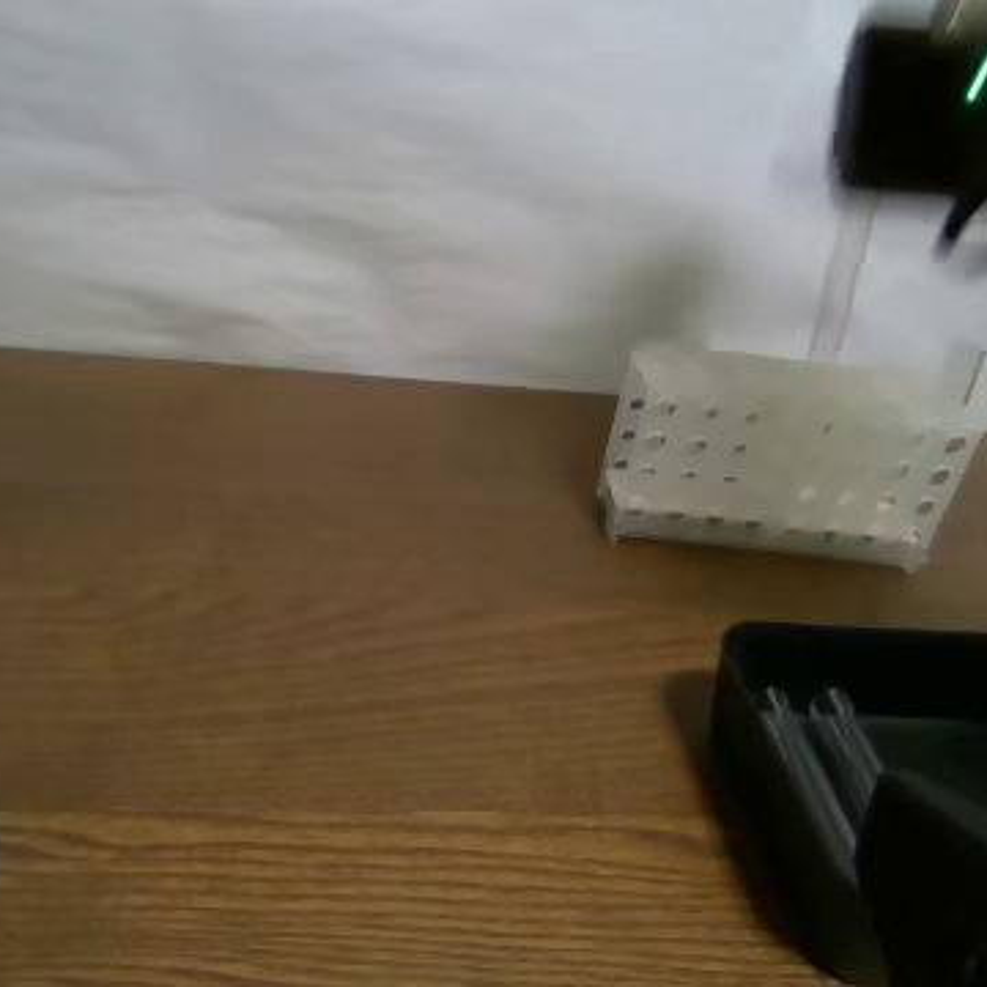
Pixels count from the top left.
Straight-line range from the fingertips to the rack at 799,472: 44.0 cm.
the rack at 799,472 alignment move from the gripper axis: 19.5 cm right, 12.8 cm down.
